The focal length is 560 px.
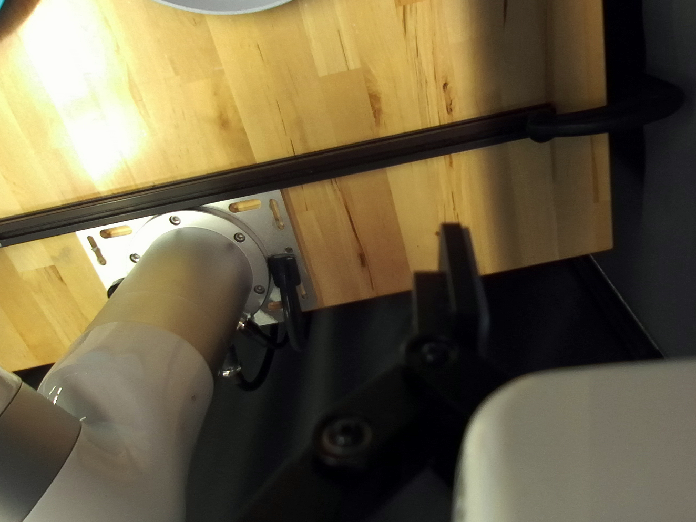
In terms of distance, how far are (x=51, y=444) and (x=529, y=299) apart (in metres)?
0.65

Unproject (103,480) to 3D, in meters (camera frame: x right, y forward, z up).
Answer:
(-0.115, 0.276, -0.104)

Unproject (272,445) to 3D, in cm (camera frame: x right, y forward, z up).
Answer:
(-8.8, 67.7, -22.0)

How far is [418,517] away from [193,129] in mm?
425

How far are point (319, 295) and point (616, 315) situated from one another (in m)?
0.40

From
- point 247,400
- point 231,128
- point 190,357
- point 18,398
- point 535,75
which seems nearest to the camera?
point 18,398

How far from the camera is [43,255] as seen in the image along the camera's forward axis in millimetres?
531

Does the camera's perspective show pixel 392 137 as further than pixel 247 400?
No

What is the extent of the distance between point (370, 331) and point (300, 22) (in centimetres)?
48.0

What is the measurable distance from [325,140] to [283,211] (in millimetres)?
75

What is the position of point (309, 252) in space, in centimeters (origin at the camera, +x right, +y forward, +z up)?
(-3.5, 52.2, 0.8)

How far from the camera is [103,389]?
0.34 metres

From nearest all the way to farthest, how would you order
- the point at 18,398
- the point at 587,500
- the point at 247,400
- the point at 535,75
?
the point at 587,500, the point at 18,398, the point at 535,75, the point at 247,400

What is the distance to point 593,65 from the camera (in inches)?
16.75

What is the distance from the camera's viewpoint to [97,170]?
491 millimetres

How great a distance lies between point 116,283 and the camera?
542 millimetres

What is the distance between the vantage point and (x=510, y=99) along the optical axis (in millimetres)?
443

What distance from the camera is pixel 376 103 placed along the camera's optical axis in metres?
0.45

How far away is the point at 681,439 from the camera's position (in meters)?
0.07

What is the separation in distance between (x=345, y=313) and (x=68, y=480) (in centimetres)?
59.5

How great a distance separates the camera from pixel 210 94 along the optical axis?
1.495ft

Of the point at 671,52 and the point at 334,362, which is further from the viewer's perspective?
the point at 334,362

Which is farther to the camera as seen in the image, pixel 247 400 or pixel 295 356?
pixel 295 356
